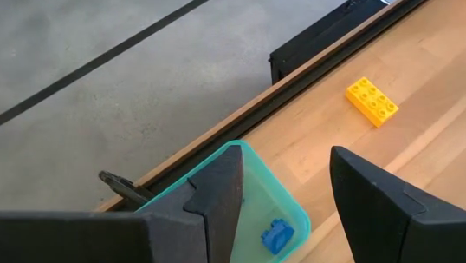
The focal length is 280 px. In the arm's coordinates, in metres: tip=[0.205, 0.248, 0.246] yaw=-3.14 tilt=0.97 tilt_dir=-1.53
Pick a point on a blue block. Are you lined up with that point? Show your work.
Blue block: at (276, 234)
Where the gripper would land if lowered straight down: (281, 252)
Offset right in the picture ~ -0.004 m
Offset up in the picture ~ 0.014 m
Picture right, in the arm's axes = (cos(yaw), sin(yaw)) = (cos(-3.14), sin(-3.14)) = (-1.000, -0.002)
Picture up, in the arm's axes = (-sin(yaw), cos(yaw)) = (0.002, -1.000)
Move = offset right * picture right + offset up * picture up = -0.004 * (-1.000, -0.002) + 0.014 * (0.002, -1.000) = (0.004, -0.014) m
Target = tip + move = (0.205, 0.248) + (0.004, -0.014) = (0.209, 0.234) m
Distance to move = sqrt(0.004**2 + (-0.014)**2) = 0.015 m
Lined up (within 0.02 m)? 0.015 < 0.02, so yes
